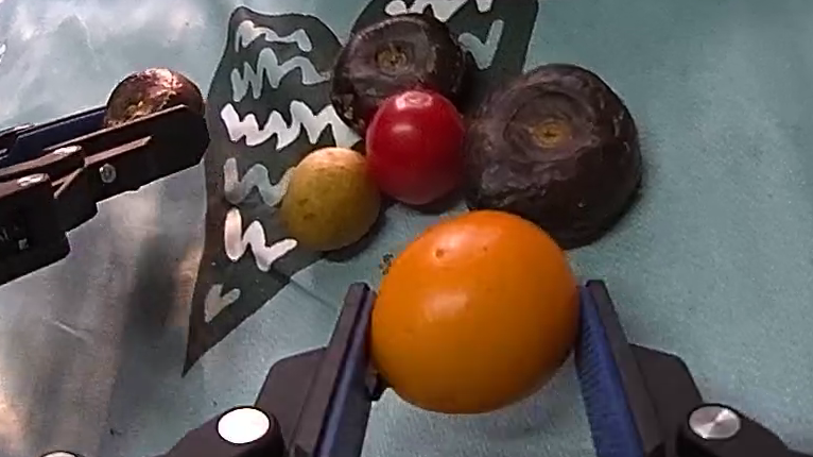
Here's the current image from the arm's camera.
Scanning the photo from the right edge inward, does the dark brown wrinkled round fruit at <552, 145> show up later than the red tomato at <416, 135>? No.
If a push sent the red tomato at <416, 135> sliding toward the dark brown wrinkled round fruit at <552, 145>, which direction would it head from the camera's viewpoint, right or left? Right.
